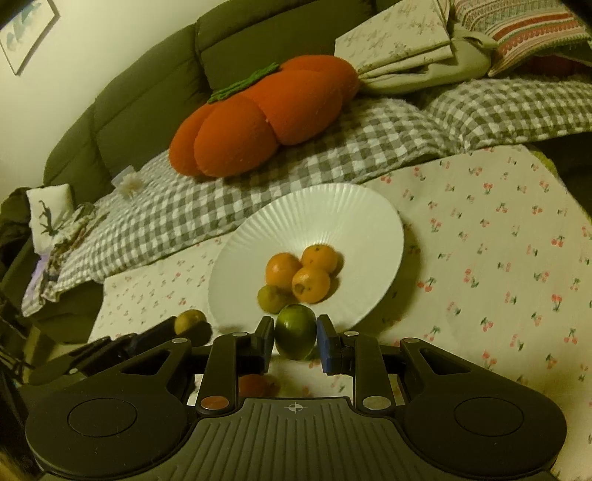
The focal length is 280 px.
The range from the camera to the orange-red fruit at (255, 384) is 8.5 inches.
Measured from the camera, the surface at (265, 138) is 13.6 inches away.
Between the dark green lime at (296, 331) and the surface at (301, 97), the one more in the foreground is the dark green lime at (296, 331).
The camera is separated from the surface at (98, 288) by 21.6 inches.
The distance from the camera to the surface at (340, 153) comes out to 14.2 inches.
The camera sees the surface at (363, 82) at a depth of 17.3 inches.
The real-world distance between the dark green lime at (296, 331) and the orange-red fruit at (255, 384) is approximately 4.7 inches.
